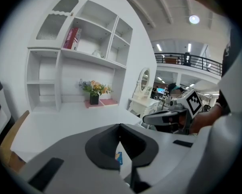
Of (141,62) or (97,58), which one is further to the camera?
(141,62)

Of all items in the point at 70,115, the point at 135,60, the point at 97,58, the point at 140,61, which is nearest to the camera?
the point at 70,115

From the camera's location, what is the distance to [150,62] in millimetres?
1614

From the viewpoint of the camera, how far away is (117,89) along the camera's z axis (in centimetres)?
84.9

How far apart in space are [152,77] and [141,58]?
99.2 centimetres

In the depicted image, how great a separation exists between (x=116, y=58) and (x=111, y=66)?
211 millimetres

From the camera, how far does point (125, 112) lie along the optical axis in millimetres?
695

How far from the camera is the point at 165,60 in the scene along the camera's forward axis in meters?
3.19

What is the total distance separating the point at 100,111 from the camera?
0.59 meters

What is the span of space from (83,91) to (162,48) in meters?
5.45

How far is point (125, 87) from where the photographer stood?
1.17m

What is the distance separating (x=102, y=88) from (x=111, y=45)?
67.2 cm

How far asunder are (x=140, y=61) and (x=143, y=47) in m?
0.42

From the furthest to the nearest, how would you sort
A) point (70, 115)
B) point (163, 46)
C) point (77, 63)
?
1. point (163, 46)
2. point (77, 63)
3. point (70, 115)

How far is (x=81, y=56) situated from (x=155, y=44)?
5.14 meters

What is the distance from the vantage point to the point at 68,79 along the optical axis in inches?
20.75

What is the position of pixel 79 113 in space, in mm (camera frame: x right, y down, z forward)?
(-363, 150, 457)

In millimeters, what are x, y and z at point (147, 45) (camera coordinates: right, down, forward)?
(723, -1392, 1267)

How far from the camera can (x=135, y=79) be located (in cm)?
133.8

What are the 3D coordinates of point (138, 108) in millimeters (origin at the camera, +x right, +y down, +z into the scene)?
(365, 238, 1198)

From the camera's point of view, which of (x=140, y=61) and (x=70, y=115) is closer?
(x=70, y=115)

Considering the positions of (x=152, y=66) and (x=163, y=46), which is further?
(x=163, y=46)

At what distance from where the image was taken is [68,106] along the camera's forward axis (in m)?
0.51
